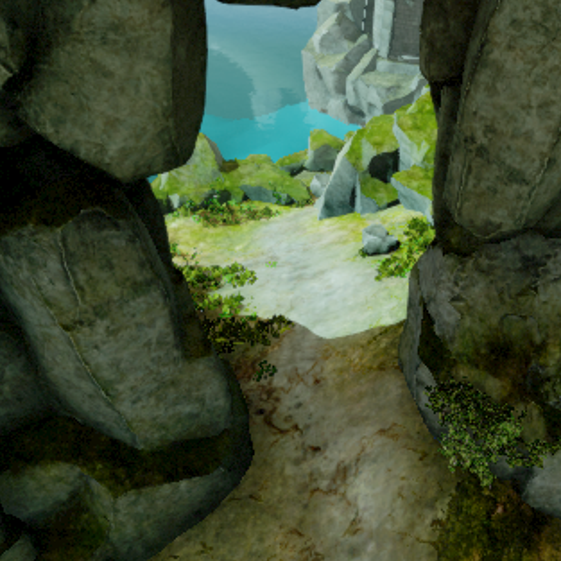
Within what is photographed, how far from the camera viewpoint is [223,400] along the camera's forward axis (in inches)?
491

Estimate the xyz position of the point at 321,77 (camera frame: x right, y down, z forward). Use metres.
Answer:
(3.88, -16.15, 49.24)

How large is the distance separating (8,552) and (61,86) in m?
8.35

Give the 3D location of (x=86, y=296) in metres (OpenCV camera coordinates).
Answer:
(-3.00, 0.35, 9.97)

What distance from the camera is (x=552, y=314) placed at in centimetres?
906

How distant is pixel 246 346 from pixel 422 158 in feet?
33.6

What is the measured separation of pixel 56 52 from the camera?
7.65 metres

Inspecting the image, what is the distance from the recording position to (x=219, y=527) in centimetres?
1215

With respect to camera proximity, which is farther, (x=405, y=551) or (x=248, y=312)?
(x=248, y=312)

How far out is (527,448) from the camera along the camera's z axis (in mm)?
8630

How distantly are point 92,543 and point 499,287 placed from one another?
9044 millimetres

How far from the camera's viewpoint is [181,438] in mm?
12099

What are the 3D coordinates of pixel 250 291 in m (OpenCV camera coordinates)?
(-0.80, 0.45, 18.59)

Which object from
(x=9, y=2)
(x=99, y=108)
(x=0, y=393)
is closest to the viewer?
(x=9, y=2)

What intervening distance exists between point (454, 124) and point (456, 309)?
296 centimetres

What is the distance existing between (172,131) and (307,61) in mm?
43308

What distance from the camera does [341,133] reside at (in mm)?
49075

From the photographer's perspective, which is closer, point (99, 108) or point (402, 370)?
point (99, 108)

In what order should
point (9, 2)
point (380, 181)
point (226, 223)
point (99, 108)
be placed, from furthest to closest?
point (226, 223) > point (380, 181) > point (99, 108) > point (9, 2)

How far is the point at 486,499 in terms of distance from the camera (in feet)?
32.4

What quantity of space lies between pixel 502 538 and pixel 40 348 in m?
8.95

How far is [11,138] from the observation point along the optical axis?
8.40 metres

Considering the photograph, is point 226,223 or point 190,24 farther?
point 226,223
